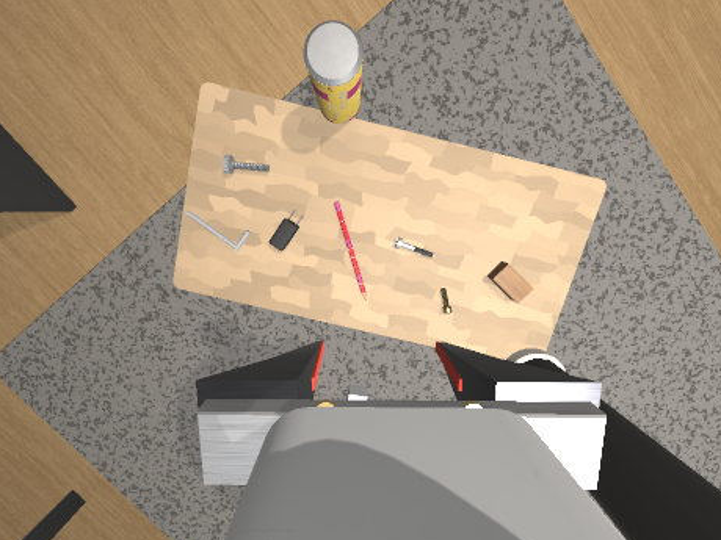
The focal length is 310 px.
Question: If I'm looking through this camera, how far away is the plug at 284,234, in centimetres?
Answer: Around 40.5 centimetres.

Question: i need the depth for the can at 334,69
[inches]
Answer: Close to 10.4 inches.

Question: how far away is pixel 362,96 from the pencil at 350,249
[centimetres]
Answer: About 20.1 centimetres apart.

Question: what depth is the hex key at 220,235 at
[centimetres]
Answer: Close to 41.8 centimetres.

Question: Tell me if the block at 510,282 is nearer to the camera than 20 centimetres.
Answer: no

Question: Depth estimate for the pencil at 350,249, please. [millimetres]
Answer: About 426 millimetres.

